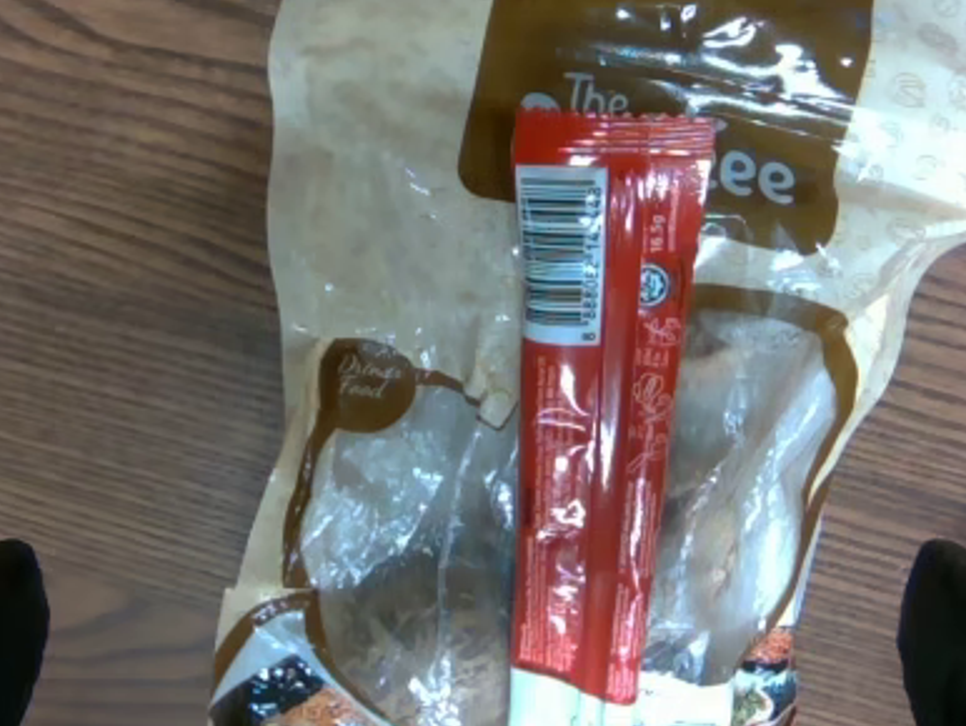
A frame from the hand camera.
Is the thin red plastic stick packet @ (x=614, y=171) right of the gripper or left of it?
right
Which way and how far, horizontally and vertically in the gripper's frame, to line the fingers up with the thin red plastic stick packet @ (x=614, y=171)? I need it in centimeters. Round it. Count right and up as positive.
3, 3
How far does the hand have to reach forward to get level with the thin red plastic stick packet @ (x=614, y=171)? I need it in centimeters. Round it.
6
